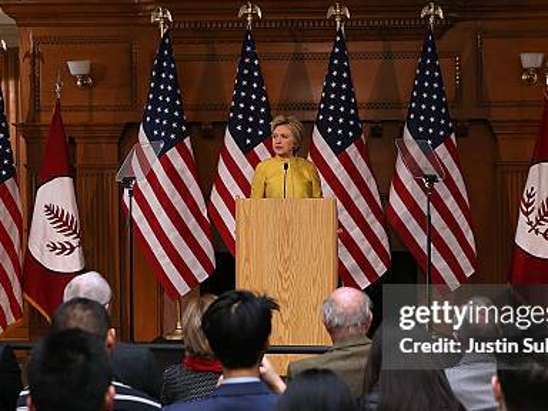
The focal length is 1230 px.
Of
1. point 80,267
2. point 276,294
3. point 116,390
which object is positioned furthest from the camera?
point 80,267

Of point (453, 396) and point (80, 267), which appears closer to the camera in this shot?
point (453, 396)

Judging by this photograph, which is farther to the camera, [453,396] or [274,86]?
[274,86]

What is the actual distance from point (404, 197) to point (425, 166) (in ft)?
1.44

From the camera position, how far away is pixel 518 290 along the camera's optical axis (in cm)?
777

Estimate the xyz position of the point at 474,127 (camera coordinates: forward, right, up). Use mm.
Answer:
(9050, 1482, 575)

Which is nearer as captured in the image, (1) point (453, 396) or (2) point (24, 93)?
(1) point (453, 396)

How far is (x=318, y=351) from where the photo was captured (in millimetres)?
5021

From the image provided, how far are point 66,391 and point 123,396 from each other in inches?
29.2

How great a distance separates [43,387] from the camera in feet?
8.87

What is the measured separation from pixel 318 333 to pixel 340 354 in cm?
195

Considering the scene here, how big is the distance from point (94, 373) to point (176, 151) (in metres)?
5.93

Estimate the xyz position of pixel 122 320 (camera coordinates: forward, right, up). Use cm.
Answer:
(915, -113, -86)

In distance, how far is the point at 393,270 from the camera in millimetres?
9402

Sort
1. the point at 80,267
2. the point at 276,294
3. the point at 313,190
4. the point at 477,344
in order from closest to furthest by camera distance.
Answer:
the point at 477,344 → the point at 276,294 → the point at 313,190 → the point at 80,267

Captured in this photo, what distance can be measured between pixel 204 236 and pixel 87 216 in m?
1.10

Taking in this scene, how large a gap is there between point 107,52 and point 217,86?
866 millimetres

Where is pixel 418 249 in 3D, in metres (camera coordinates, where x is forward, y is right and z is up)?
(8.40, 0.99, -0.30)

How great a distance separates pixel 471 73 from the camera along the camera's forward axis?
8.97 m

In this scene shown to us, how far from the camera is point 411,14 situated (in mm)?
8945

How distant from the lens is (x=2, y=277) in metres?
9.03

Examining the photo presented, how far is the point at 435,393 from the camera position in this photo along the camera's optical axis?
3.45m

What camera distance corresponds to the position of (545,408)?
256cm
